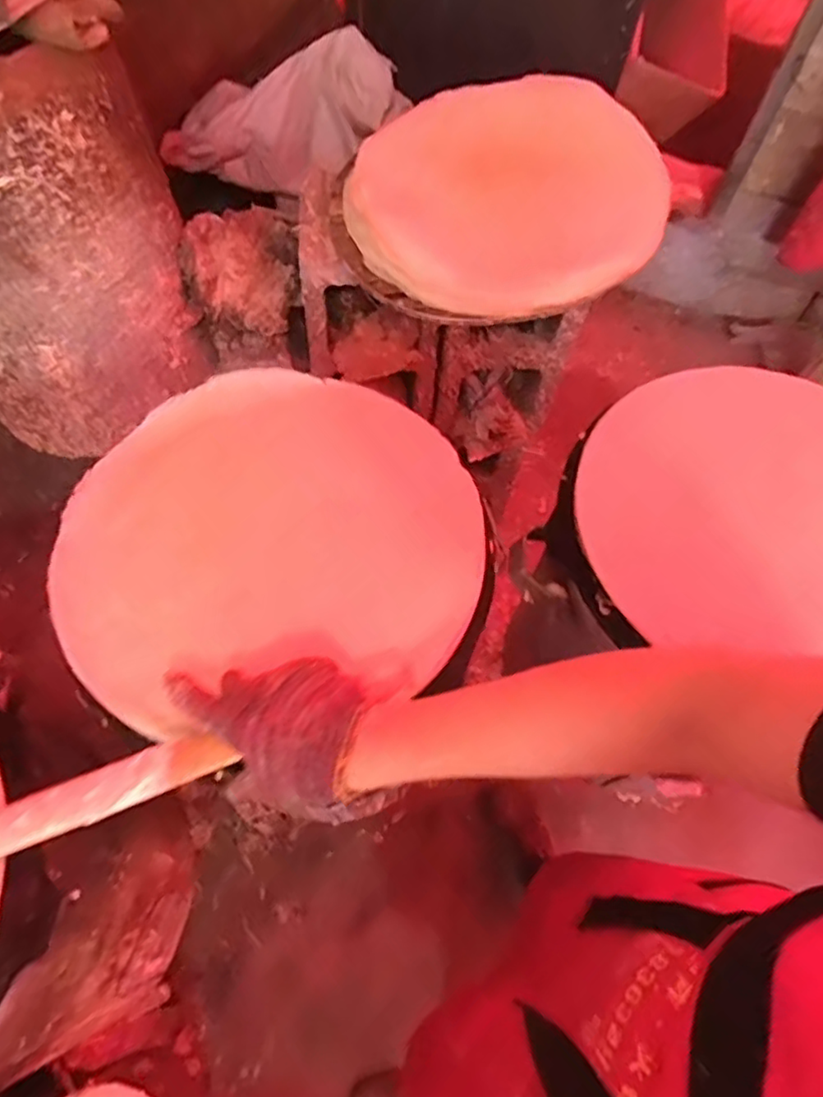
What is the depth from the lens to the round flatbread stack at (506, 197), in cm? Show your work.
Edge pixels: (341, 197), (669, 197)
Real size parallel to the image plane ≈ 39.7 cm
Apparent size = 669 - 341 = 328 px
Focal length ≈ 660 px
Distance = focal length × real size / apparent size = 660 × 39.7 / 328 = 79.9 cm
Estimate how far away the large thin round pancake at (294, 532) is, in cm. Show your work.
Edge pixels: (50, 557), (488, 554)
Real size parallel to the image plane ≈ 39.9 cm
Apparent size = √((488 - 50)² + (557 - 554)²) = 438 px
Distance = focal length × real size / apparent size = 660 × 39.9 / 438 = 60.1 cm
